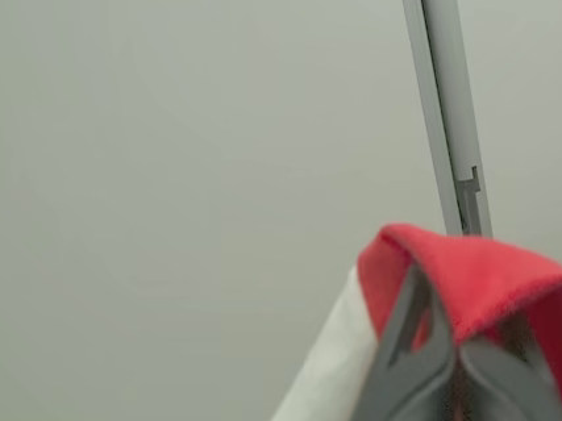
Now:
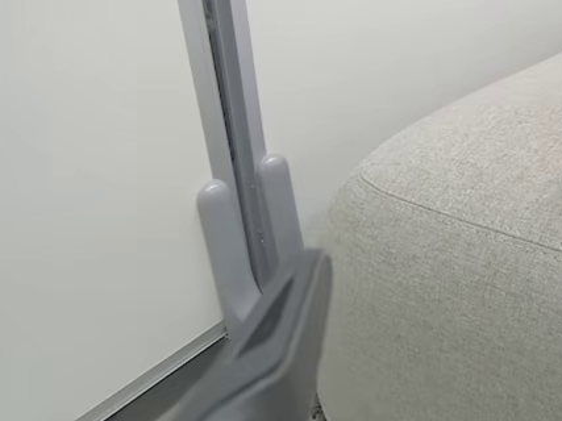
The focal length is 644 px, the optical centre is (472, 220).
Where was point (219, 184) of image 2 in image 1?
hidden
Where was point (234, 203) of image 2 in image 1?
hidden
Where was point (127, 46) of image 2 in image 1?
hidden
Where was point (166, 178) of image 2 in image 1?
hidden
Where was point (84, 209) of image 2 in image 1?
hidden
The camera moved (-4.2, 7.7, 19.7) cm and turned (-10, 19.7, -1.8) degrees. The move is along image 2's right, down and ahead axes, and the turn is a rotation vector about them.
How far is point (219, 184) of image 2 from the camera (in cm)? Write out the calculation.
Match in image 1: hidden, so can't triangulate
Depth by eye ≈ 66.3 cm
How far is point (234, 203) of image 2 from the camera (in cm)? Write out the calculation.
Match in image 1: hidden, so can't triangulate
Depth by eye ≈ 69.4 cm
